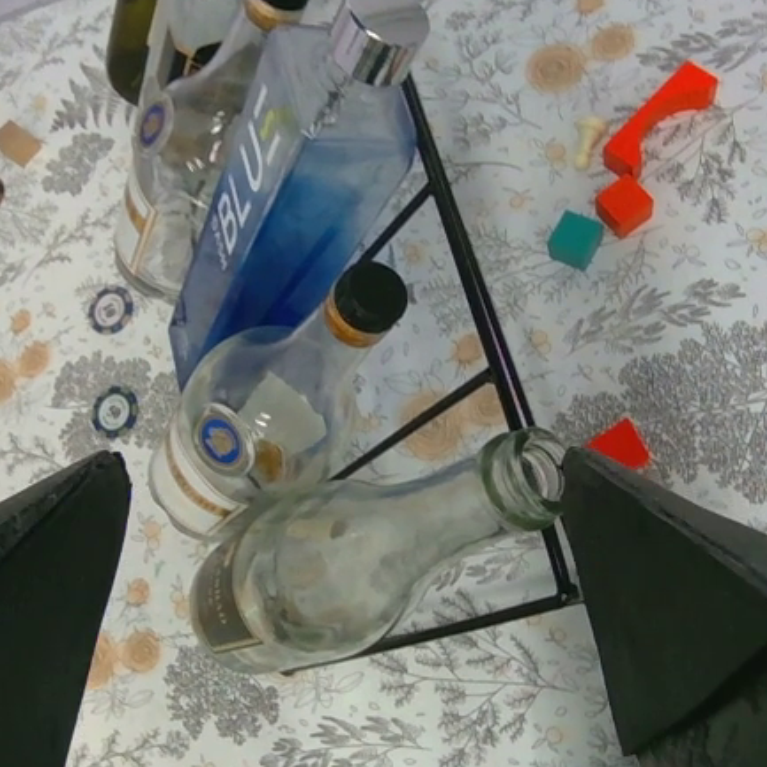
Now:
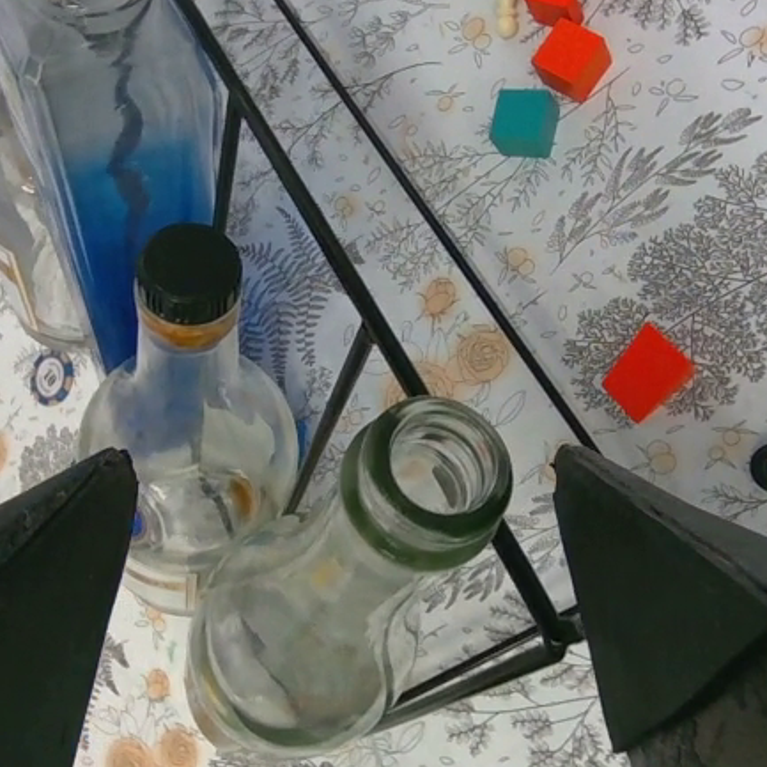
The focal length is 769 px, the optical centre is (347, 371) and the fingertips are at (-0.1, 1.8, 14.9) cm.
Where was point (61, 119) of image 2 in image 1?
[299, 159]
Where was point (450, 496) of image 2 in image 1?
[544, 489]
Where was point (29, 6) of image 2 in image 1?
[313, 81]
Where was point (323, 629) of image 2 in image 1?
[393, 557]
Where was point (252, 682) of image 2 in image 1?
[302, 591]
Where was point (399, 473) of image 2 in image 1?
[519, 467]
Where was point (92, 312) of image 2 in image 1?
[234, 289]
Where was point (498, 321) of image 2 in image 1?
[513, 382]
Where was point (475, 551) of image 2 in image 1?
[546, 525]
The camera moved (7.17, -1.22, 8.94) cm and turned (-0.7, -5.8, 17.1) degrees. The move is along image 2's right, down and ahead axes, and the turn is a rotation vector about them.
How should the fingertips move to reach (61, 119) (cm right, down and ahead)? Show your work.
Match in image 1: (299, 159)
Lens distortion: small
Corrected for the turn = (299, 159) rotated by (0.7, 5.8, -17.1) degrees = (314, 162)
Shift in x = 314 − 61 = 253 px
Pixels from centre = 314 − 347 = -33 px
Depth = (focal length × move right − pixels from centre × move ahead) ÷ shift = (769 × 7.17 − (-33) × 8.94) ÷ 253 = (5513.73 − (-295.02)) ÷ 253 = 5808.75 ÷ 253 = 23.0 cm
Right of the camera = (x − centre x) × depth ÷ focal length = (61 − 347) × 23.0 ÷ 769 = -8.6 cm
Down from the camera = (y − centre y) × depth ÷ focal length = (119 − 371) × 23.0 ÷ 769 = -7.5 cm
Offset = (right, down, depth) − fingertips = (-8.6, -7.5, 23.0) − (-0.1, 1.8, 14.9) = (-8.5, -9.3, 8.1) cm
Between the fingers? no
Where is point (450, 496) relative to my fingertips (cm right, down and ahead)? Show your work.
Match in image 1: (544, 489)
Lens distortion: small
Corrected for the turn = (544, 489) rotated by (0.7, 5.8, -17.1) degrees = (654, 406)
Shift in x = 654 − 450 = 204 px
Pixels from centre = 654 − 347 = 307 px
Depth = (focal length × move right − pixels from centre × move ahead) ÷ shift = (769 × 7.17 − 307 × 8.94) ÷ 204 = (5513.73 − 2744.58) ÷ 204 = 2769.15 ÷ 204 = 13.6 cm
Right of the camera = (x − centre x) × depth ÷ focal length = (450 − 347) × 13.6 ÷ 769 = 1.8 cm
Down from the camera = (y − centre y) × depth ÷ focal length = (496 − 371) × 13.6 ÷ 769 = 2.2 cm
Offset = (right, down, depth) − fingertips = (1.8, 2.2, 13.6) − (-0.1, 1.8, 14.9) = (1.9, 0.4, -1.3) cm
Between the fingers? yes
